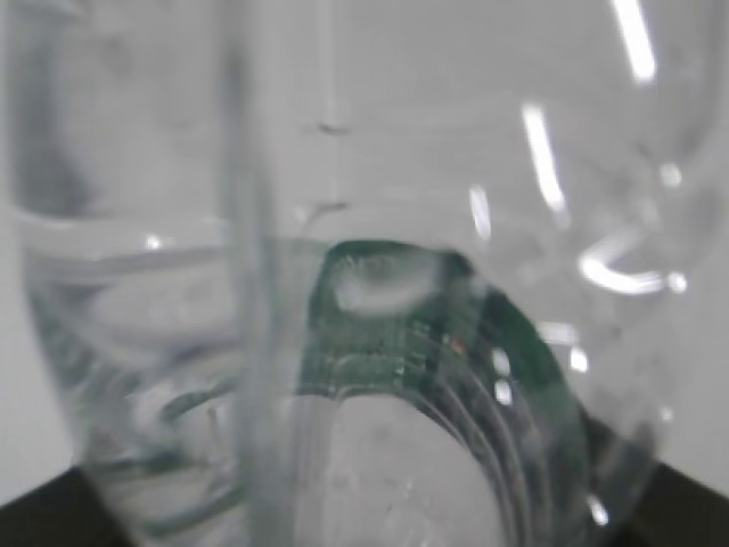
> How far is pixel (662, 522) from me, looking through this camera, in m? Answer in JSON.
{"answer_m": 0.062}
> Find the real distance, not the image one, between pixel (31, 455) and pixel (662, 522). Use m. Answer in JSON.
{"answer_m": 0.360}
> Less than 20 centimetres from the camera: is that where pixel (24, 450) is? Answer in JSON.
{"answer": false}
